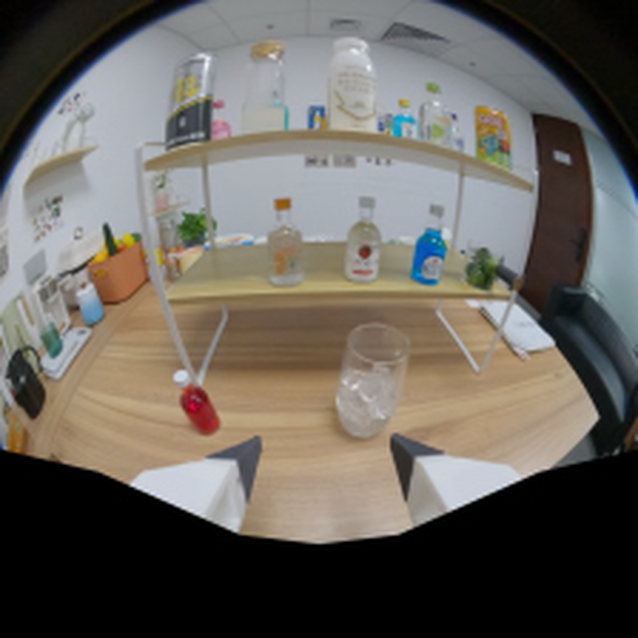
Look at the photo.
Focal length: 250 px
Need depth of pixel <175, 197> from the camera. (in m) 1.220 m
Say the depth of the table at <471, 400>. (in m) 0.324 m
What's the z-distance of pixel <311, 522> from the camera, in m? 0.193 m
